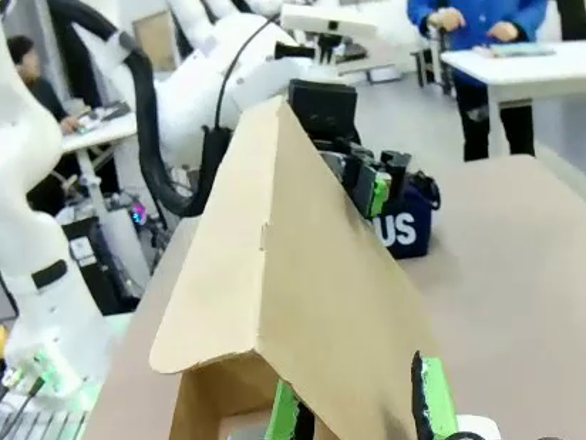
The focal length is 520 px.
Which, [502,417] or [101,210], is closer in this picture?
[502,417]

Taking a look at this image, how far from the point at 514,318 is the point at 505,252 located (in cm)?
12.4

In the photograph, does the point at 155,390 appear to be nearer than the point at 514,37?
Yes

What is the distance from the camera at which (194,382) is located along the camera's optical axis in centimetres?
37.0

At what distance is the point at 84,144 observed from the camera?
2038mm

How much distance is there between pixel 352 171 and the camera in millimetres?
377

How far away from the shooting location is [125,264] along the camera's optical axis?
2.251 metres

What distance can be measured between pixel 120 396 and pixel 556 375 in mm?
407

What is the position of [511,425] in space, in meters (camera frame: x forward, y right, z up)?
(0.344, 0.162, -0.155)

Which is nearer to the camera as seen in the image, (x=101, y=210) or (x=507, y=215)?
(x=507, y=215)

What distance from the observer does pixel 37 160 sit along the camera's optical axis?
0.663 m

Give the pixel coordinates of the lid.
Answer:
(283, 269)

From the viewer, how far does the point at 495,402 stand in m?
0.370

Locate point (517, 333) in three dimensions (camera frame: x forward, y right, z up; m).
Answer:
(0.434, 0.203, -0.104)

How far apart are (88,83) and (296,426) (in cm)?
599.1

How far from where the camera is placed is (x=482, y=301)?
0.493m

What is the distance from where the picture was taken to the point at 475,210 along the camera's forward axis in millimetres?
671

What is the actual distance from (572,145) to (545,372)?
3.439 metres
